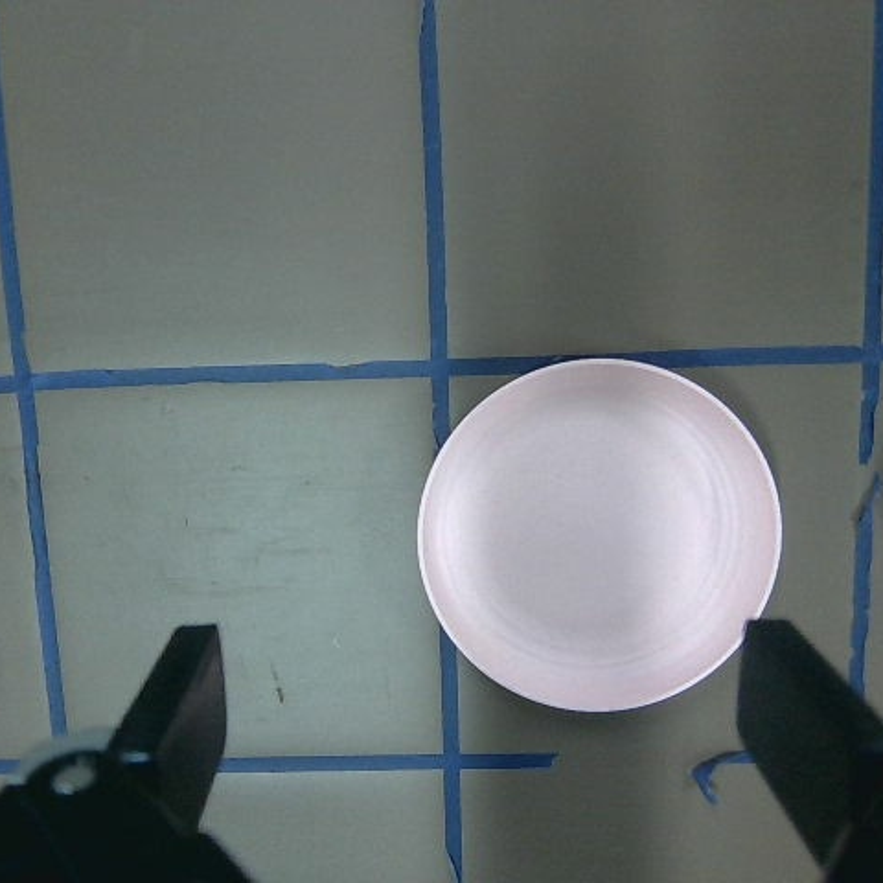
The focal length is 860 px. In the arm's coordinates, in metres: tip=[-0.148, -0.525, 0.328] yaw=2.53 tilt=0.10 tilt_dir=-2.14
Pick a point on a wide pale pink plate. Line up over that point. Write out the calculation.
Wide pale pink plate: at (600, 534)
Going straight down, the gripper lands at: (455, 447)
Error right in the image ≈ 0.082 m
Error up in the image ≈ -0.055 m
Image right, in the arm's axes = (cos(yaw), sin(yaw)) = (cos(2.53), sin(2.53)) = (-0.819, 0.574)
Image up, in the arm's axes = (-sin(yaw), cos(yaw)) = (-0.574, -0.819)
Move = error right × image right + error up × image up = 0.082 × (-0.819, 0.574) + (-0.055) × (-0.574, -0.819) = (-0.036, 0.092) m
Target = tip + move = (-0.148, -0.525) + (-0.036, 0.092) = (-0.184, -0.433) m
Length of the move = √((-0.036)² + 0.092²) = 0.099 m
Lined up before the move (within 0.02 m)? 0.099 ≥ 0.02, so no
